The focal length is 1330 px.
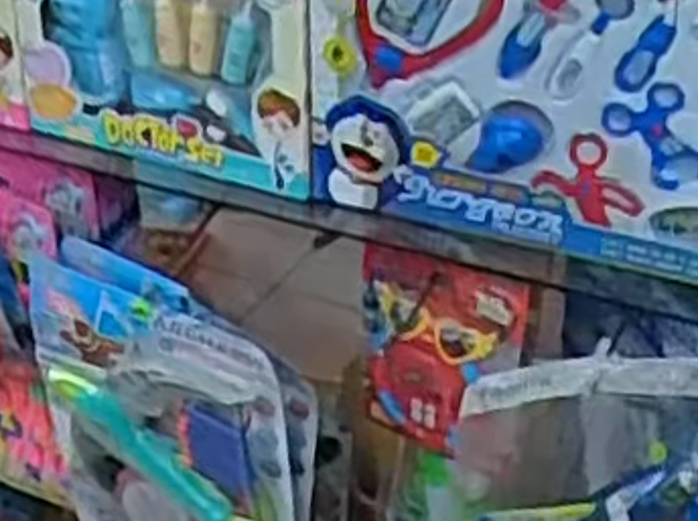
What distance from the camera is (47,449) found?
1.456 m

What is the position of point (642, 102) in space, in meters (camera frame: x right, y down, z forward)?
(0.211, -0.114, 0.949)

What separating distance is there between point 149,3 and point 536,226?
0.361 m

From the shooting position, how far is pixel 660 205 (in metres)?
0.970

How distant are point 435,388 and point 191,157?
0.316 m

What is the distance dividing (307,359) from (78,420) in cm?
119.1

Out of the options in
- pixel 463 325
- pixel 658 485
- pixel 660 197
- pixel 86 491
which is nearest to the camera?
pixel 660 197

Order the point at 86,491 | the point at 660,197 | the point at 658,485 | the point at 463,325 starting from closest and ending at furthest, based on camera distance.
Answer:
the point at 660,197 → the point at 658,485 → the point at 463,325 → the point at 86,491

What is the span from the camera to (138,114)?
1.135m

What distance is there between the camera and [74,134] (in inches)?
45.87

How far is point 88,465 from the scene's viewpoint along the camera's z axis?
1.334 metres

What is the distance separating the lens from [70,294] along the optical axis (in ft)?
4.118

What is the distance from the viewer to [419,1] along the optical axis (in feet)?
3.213

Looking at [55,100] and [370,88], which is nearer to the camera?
[370,88]

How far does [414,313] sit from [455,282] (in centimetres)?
6.9

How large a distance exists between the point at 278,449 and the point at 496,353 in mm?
215

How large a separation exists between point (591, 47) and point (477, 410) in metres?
0.300

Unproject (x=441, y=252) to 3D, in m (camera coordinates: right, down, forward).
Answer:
(0.076, -0.007, 1.091)

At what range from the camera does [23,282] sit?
1.317 m

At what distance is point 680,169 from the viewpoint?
0.958 m

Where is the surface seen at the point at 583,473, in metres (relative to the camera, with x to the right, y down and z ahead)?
(0.227, 0.206, 1.278)

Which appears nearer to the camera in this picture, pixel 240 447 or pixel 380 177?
pixel 380 177

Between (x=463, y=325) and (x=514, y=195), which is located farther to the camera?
(x=463, y=325)
